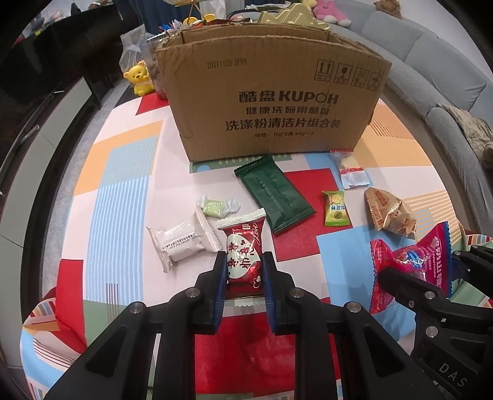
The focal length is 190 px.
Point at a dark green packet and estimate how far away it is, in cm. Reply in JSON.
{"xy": [274, 194], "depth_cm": 20.7}
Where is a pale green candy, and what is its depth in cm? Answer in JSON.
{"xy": [216, 206], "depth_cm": 20.3}
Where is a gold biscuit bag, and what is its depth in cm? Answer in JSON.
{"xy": [388, 212], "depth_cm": 16.5}
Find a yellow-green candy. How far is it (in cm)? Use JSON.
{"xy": [334, 209], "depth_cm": 19.3}
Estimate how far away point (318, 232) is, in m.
0.20
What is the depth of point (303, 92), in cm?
15.5
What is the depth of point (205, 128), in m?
0.19
